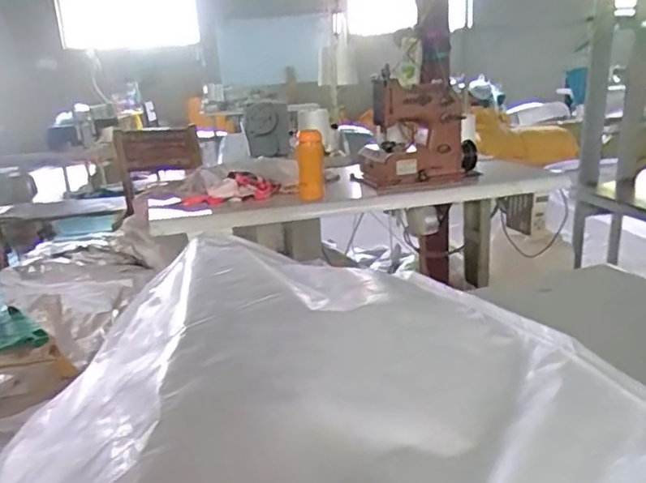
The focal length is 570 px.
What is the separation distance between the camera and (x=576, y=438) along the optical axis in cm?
38.8

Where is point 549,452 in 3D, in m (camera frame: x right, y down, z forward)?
(0.152, 0.142, 0.383)

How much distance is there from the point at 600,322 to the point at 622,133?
1332mm

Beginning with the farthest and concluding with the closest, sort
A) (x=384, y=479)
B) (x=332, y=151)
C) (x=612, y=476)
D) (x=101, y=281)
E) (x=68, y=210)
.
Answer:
1. (x=68, y=210)
2. (x=332, y=151)
3. (x=101, y=281)
4. (x=384, y=479)
5. (x=612, y=476)

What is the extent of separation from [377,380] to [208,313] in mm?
188

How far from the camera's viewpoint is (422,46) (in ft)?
6.117

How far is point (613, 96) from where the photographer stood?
1.914 meters

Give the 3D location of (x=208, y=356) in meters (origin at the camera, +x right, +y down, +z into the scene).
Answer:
(-0.102, 0.103, 0.509)

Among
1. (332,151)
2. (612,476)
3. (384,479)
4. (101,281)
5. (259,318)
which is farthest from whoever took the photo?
(332,151)

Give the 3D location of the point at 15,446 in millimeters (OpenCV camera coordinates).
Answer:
(-402, 268, 745)

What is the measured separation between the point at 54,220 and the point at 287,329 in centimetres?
245.7

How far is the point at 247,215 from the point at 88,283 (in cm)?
71.2

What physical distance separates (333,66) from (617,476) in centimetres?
182.2

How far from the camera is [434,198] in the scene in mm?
1566

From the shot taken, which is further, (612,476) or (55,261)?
(55,261)

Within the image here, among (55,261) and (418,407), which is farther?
(55,261)

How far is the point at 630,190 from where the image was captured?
79.91 inches

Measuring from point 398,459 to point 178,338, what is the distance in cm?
24.1

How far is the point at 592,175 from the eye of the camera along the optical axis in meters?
1.852

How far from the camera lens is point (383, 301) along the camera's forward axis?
1.903ft

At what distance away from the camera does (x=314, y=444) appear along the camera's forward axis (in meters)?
0.435

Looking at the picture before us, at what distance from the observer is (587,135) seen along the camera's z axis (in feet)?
6.069

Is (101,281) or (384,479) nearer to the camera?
(384,479)
